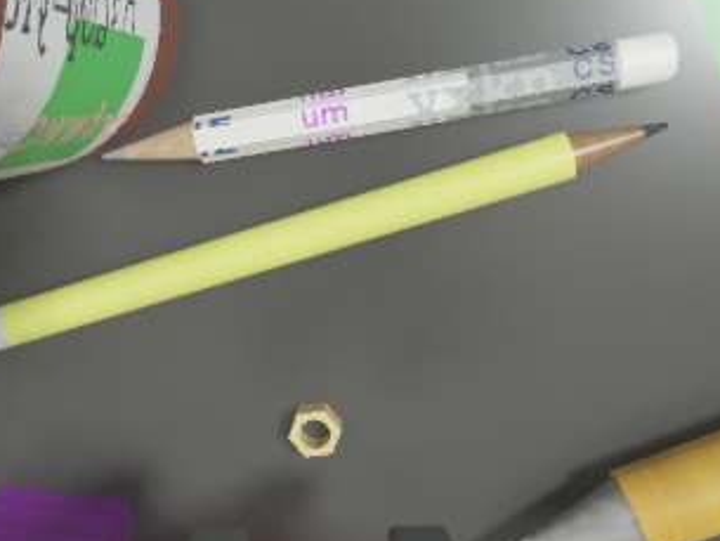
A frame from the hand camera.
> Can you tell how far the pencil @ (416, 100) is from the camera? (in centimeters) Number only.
13.9
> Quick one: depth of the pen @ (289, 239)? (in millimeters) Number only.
144
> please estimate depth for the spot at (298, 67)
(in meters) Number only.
0.146
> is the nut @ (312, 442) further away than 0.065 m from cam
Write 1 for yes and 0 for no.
1
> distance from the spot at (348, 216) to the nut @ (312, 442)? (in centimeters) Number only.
5.0
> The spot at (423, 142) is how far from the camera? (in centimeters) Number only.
14.9
